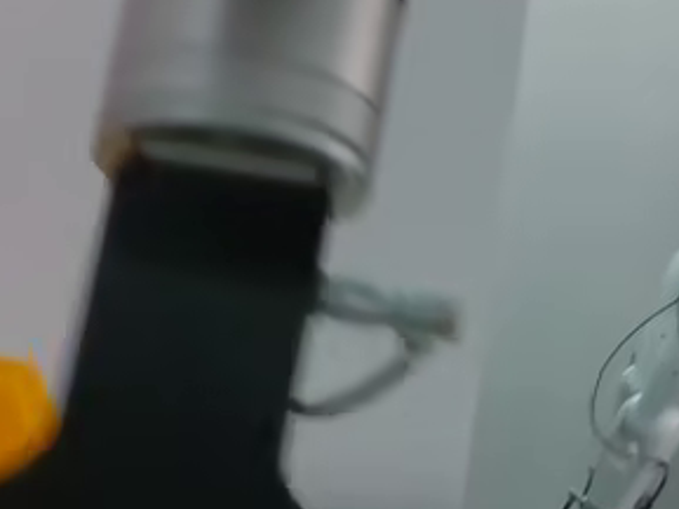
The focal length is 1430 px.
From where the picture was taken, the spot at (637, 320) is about 7.4 ft away.
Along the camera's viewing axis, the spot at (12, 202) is 2.8 ft out.
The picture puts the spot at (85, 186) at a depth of 2.8 ft.
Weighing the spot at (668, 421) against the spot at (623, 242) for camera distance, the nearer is the spot at (668, 421).
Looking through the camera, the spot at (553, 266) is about 7.5 ft away.
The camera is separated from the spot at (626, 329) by 7.5 ft.
